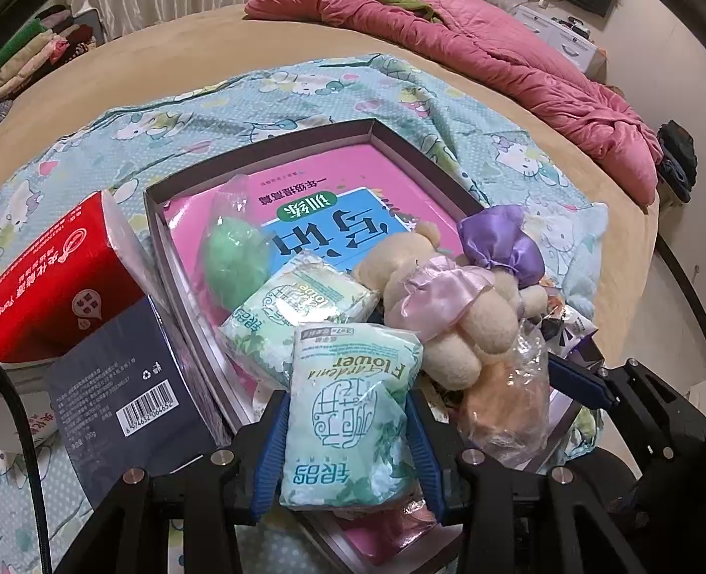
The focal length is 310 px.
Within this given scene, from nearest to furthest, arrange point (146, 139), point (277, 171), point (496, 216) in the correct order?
point (496, 216) → point (277, 171) → point (146, 139)

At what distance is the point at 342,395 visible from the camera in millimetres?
102

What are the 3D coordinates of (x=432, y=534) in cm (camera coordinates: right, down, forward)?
(4.4, 13.0, 12.1)

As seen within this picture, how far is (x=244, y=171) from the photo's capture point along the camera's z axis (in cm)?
23.8

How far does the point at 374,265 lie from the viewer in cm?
17.2

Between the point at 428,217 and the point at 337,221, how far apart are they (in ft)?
0.26

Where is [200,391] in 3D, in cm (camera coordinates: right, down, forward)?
(-6.3, 4.2, 11.1)

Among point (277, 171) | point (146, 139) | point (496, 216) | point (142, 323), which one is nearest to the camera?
point (142, 323)

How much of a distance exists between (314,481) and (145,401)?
0.235 feet

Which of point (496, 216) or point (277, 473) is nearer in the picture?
point (277, 473)

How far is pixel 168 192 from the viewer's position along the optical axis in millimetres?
202

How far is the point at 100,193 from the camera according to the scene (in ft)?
0.41

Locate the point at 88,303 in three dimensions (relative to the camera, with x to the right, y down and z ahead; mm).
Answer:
(-121, 4, 103)

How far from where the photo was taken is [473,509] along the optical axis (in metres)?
0.05

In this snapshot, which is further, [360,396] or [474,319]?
[474,319]

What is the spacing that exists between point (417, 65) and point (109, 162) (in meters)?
0.58

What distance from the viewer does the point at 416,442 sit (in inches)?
3.64

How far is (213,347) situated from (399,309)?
0.360ft

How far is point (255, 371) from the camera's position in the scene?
5.42 inches

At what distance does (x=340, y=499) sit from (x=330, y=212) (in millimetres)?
198

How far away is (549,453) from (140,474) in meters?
0.20

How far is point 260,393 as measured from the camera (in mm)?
145

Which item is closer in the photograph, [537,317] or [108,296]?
[108,296]
